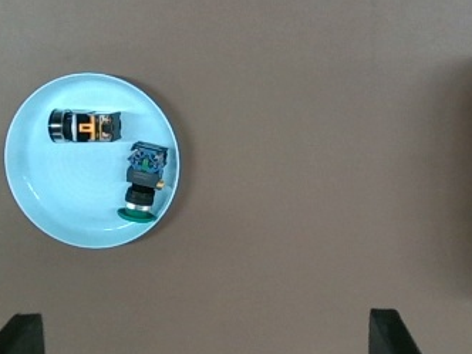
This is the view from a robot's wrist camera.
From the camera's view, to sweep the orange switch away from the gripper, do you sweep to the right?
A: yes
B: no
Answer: B
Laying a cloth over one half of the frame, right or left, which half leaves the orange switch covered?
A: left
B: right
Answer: A
